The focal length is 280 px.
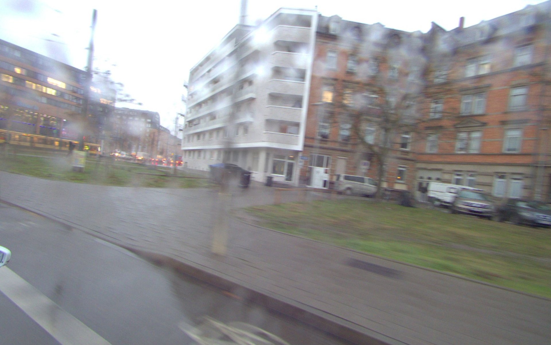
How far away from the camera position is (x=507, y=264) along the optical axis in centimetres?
624

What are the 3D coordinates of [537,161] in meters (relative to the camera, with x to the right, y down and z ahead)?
(21.53, -1.50, 23.38)

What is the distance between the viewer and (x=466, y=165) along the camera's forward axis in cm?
2779

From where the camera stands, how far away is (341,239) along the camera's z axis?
700cm

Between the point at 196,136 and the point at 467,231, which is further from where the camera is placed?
the point at 196,136

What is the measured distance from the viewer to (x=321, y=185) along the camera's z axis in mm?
31497

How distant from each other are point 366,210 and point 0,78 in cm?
1823

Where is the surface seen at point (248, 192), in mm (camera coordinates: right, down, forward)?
(-1736, 747, 17658)

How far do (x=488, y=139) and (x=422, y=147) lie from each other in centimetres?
631

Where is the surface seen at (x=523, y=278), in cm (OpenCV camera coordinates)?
(456, 174, 523)

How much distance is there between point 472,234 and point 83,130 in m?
19.7

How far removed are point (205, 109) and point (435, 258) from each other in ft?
159

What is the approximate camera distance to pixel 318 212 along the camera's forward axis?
36.2 feet

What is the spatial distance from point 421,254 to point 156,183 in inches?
557

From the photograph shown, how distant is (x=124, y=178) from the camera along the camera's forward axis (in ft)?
51.9

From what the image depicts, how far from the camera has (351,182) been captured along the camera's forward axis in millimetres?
27549

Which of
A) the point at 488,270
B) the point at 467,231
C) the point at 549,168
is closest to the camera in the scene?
the point at 488,270

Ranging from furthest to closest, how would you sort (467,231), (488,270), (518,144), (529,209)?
(518,144), (529,209), (467,231), (488,270)

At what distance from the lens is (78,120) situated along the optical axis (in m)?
13.2

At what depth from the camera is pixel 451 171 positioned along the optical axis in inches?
1138

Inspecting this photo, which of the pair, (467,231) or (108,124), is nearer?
(467,231)

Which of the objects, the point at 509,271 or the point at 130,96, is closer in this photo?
the point at 509,271

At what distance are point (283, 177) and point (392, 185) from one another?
12.3 meters
